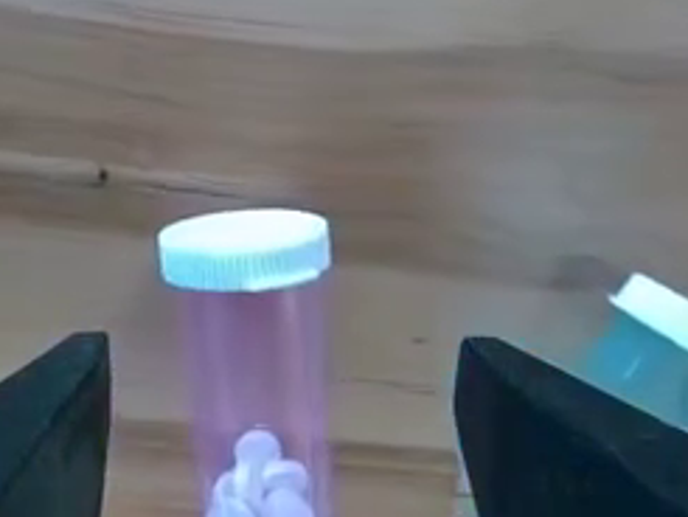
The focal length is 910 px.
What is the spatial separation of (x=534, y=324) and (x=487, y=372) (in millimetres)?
79

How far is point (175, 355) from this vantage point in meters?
0.163

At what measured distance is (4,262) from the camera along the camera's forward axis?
0.501ft

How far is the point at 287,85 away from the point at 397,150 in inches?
0.90

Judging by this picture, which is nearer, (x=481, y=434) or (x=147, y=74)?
(x=481, y=434)

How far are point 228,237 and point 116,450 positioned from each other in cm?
4.7

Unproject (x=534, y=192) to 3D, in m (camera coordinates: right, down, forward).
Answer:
(0.034, -0.012, 0.171)

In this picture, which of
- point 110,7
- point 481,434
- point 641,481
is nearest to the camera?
point 641,481

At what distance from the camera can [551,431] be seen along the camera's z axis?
87 mm

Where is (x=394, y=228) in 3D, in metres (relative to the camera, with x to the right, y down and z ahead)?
(0.008, -0.005, 0.167)

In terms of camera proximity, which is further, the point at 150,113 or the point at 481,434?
the point at 150,113

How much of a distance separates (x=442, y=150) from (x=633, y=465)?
0.096m

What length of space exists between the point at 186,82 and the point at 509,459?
88 mm

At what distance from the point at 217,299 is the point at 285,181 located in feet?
0.080

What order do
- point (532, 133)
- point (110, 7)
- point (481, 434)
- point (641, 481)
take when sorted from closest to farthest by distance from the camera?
point (641, 481)
point (481, 434)
point (110, 7)
point (532, 133)

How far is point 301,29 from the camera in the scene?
15.6 centimetres

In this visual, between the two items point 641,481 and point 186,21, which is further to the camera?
point 186,21

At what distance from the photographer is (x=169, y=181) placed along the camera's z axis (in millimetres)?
156

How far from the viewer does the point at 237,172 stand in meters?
0.158

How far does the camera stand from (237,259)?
0.475 feet

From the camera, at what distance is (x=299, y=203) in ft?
0.531

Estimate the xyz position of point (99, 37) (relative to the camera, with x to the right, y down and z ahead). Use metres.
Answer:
(-0.041, -0.037, 0.149)

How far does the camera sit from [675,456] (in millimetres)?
80
